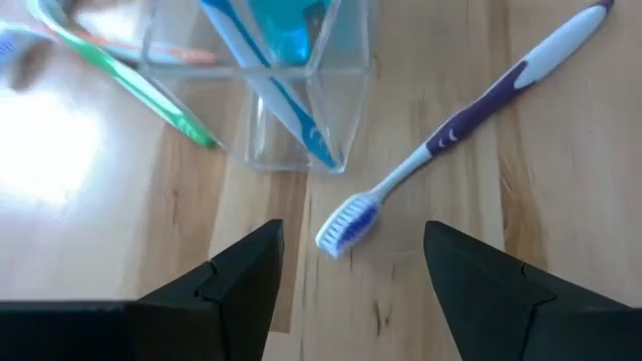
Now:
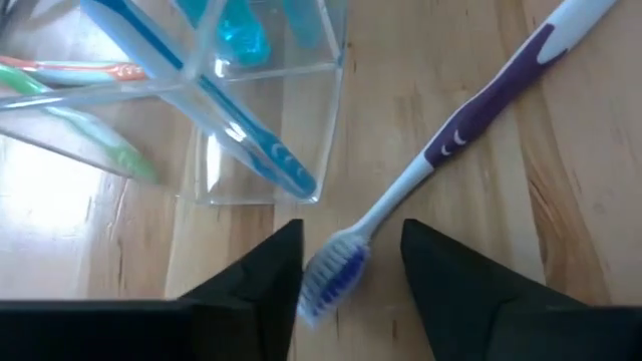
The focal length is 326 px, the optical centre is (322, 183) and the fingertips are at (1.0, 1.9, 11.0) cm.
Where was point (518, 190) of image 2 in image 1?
[491, 177]
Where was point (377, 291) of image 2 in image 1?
[383, 240]
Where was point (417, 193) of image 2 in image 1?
[419, 172]
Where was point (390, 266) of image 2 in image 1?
[396, 222]
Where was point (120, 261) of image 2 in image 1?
[175, 209]
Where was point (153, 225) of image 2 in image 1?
[205, 182]
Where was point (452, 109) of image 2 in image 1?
[449, 115]
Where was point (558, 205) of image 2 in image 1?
[517, 188]
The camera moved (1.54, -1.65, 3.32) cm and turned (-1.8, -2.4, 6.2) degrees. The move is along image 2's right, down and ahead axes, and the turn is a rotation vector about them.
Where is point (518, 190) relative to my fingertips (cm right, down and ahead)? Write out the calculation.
Match in image 1: (491, 177)
Lens distortion: small
Without the rotation = (491, 177) rotated by (1.8, 2.4, -6.2) degrees = (507, 147)
Shift in y = 147 − 190 = -43 px
Pixels from centre = 147 − 183 = -36 px
Depth = (focal length × move down − pixels from centre × move ahead) ÷ shift = (326 × (-1.65) − (-36) × 3.32) ÷ (-43) = (-537.9 − (-119.52)) ÷ (-43) = -418.38 ÷ (-43) = 9.7 cm
Right of the camera = (x − centre x) × depth ÷ focal length = (518 − 322) × 9.7 ÷ 326 = 5.8 cm
Down from the camera = (y − centre y) × depth ÷ focal length = (190 − 183) × 9.7 ÷ 326 = 0.2 cm
Offset = (right, down, depth) − fingertips = (5.8, 0.2, 9.7) − (1.0, 1.9, 11.0) = (4.8, -1.7, -1.3) cm
Would the fingertips close on that exact spot? no
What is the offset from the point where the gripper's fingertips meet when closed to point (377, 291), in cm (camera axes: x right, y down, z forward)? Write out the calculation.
Match in image 1: (383, 240)
Lens distortion: small
Without the rotation = (383, 240) rotated by (1.8, 2.4, -6.2) degrees = (402, 222)
Shift in y = 222 − 291 = -69 px
Pixels from centre = 222 − 183 = 39 px
Depth = (focal length × move down − pixels from centre × move ahead) ÷ shift = (326 × (-1.65) − 39 × 3.32) ÷ (-69) = (-537.9 − 129.48) ÷ (-69) = -667.38 ÷ (-69) = 9.7 cm
Right of the camera = (x − centre x) × depth ÷ focal length = (377 − 322) × 9.7 ÷ 326 = 1.6 cm
Down from the camera = (y − centre y) × depth ÷ focal length = (291 − 183) × 9.7 ÷ 326 = 3.2 cm
Offset = (right, down, depth) − fingertips = (1.6, 3.2, 9.7) − (1.0, 1.9, 11.0) = (0.6, 1.3, -1.3) cm
Would the fingertips close on that exact spot? yes
